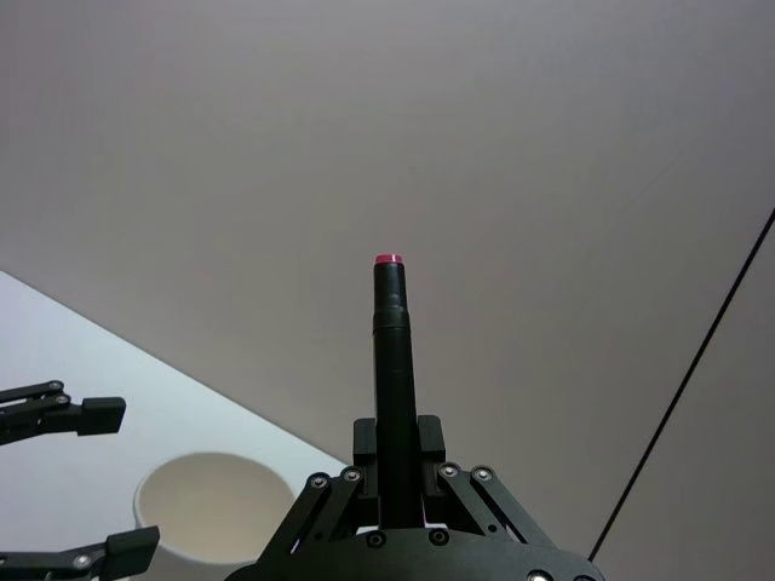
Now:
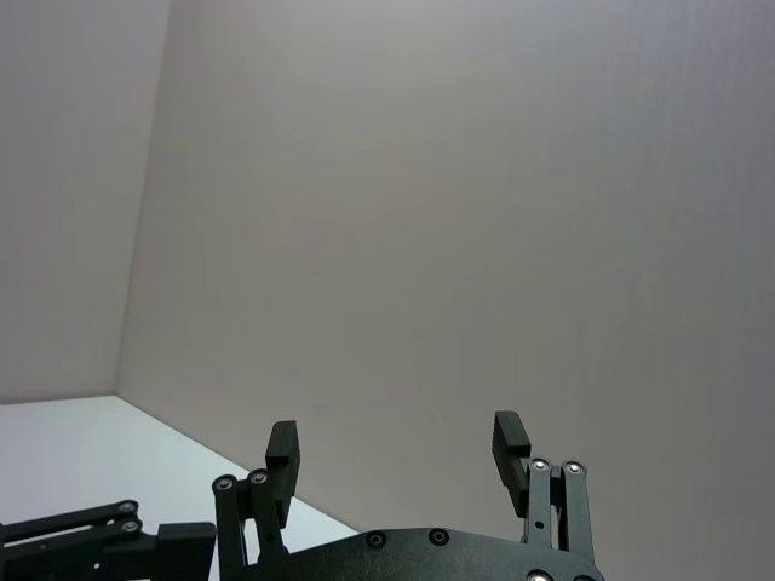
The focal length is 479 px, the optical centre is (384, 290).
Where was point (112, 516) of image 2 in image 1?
[45, 392]
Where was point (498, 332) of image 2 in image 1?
[350, 245]
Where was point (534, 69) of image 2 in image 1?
[421, 18]
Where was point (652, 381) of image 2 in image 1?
[451, 302]
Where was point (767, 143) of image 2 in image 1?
[564, 145]
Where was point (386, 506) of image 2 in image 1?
[240, 368]
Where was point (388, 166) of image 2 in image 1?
[275, 69]
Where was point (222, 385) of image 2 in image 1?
[85, 247]
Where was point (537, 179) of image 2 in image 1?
[403, 123]
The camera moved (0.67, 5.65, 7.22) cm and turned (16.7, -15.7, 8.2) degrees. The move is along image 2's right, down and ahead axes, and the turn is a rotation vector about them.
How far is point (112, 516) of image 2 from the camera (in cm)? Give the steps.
Same point in image 1: (45, 392)
Lens distortion: small
Without the rotation = (45, 392) rotated by (-16.7, 15.7, -8.2) degrees = (213, 565)
Disparity in x = 213 - 112 = 101 px
Pixels from centre = 213 - 384 = -171 px
Depth = (focal length * move right - pixels from centre * move ahead) / disparity = (479 * 0.67 - (-171) * 7.22) / 101 = (320.93 - (-1234.62)) / 101 = 1555.55 / 101 = 15.4 cm
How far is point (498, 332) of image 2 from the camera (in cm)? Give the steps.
Same point in image 1: (350, 245)
Lens distortion: small
Without the rotation = (350, 245) rotated by (-16.7, 15.7, -8.2) degrees = (488, 383)
Disparity in y = 383 - 332 = 51 px
Pixels from centre = 383 - 290 = 93 px
Depth = (focal length * move down - pixels from centre * move ahead) / disparity = (479 * 5.65 - 93 * 7.22) / 51 = (2706.35 - 671.46) / 51 = 2034.89 / 51 = 39.9 cm
